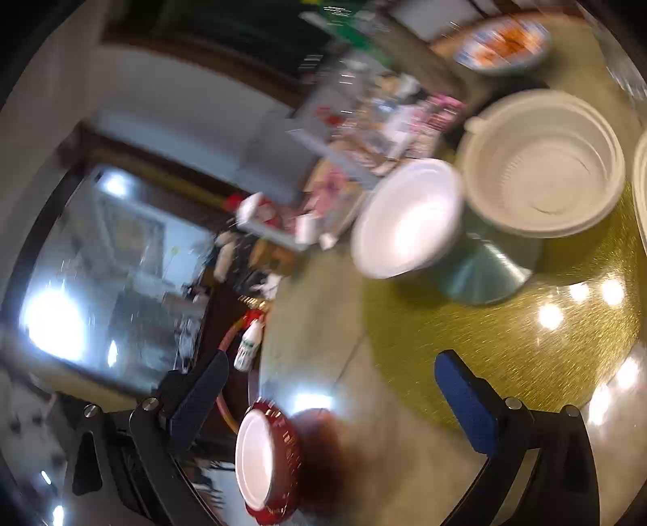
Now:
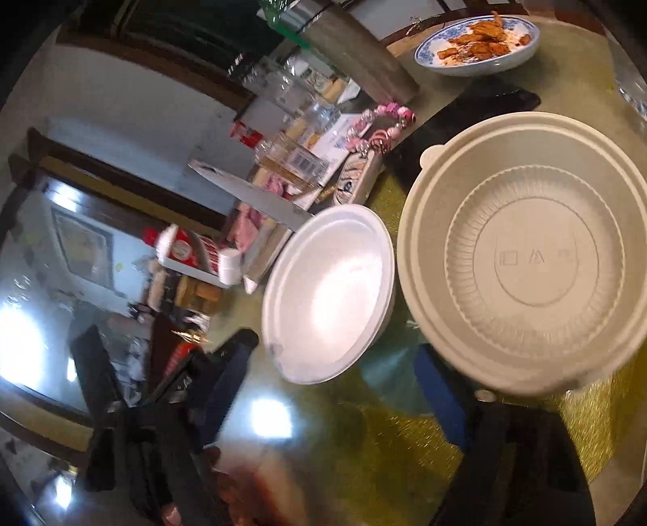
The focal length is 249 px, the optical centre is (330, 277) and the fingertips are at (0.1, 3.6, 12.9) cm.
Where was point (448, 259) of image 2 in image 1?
[495, 194]
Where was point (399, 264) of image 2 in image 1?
[465, 195]
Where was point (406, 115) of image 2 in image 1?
[459, 105]
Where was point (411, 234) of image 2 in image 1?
[469, 176]
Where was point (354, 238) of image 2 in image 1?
[428, 184]
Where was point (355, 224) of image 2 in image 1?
[430, 172]
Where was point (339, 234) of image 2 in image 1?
[417, 182]
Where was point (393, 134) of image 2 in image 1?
[449, 119]
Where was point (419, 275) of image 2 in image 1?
[478, 201]
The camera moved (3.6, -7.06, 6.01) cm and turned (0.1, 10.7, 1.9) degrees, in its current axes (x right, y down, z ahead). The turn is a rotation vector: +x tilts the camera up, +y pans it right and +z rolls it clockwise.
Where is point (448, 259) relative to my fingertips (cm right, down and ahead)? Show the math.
Same point in image 1: (495, 194)
Lens distortion: too large to triangulate
Depth by eye ≈ 13.8 cm
Right of the camera ≈ 7.2 cm
Down from the camera ≈ -1.0 cm
From the fingertips = (right, down, depth) - fingertips = (7.2, -1.0, 13.8) - (0.1, 3.6, 12.9) = (7.1, -4.6, 0.9) cm
Between the fingers? no
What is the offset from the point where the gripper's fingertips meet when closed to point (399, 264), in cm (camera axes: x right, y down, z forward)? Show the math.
Same point in image 1: (465, 195)
Lens distortion: too large to triangulate
Depth by eye ≈ 12.4 cm
Right of the camera ≈ 3.6 cm
Down from the camera ≈ -0.7 cm
From the fingertips = (right, down, depth) - fingertips = (3.6, -0.7, 12.4) - (0.1, 3.6, 12.9) = (3.5, -4.3, -0.5) cm
Between the fingers? no
